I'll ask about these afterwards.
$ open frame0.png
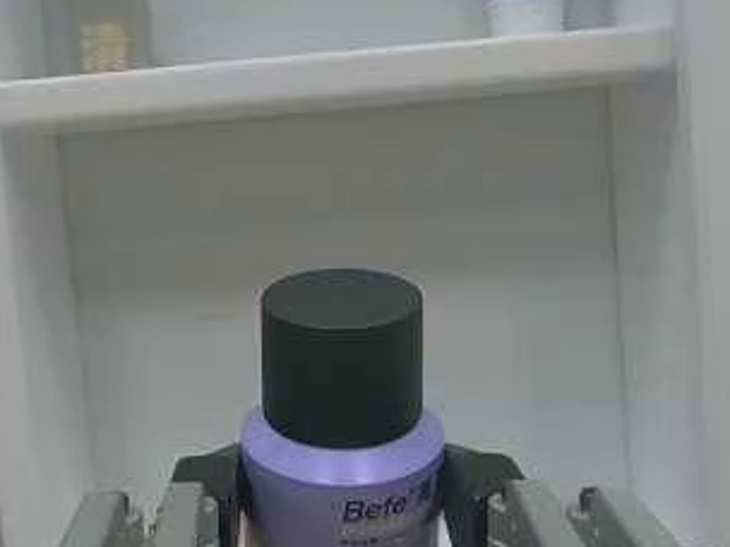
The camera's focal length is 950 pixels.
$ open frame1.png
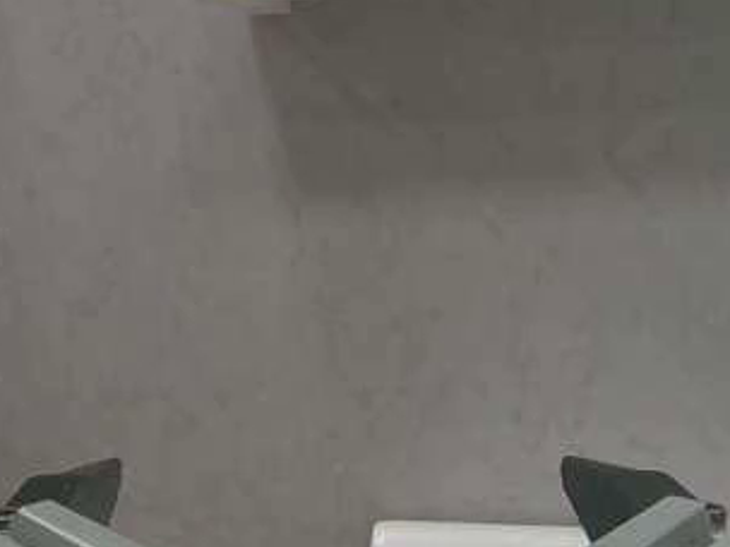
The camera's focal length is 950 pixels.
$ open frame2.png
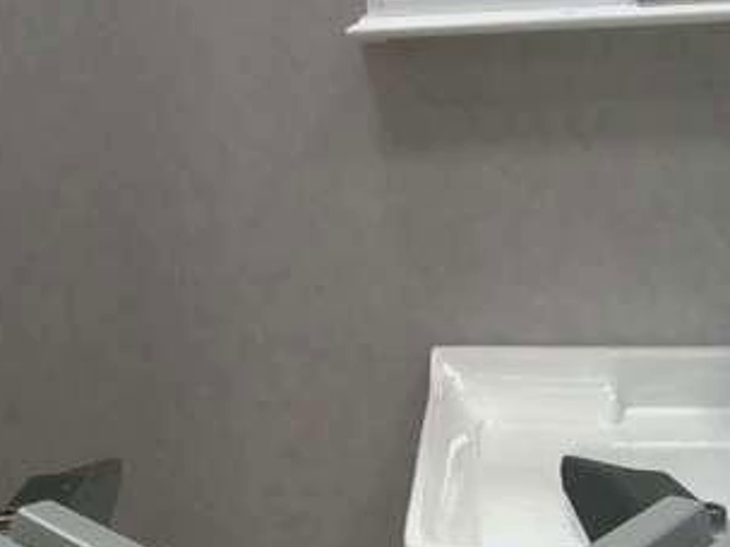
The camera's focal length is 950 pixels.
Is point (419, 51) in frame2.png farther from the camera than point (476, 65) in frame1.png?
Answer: yes
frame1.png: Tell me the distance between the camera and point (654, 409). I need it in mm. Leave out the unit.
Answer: 667
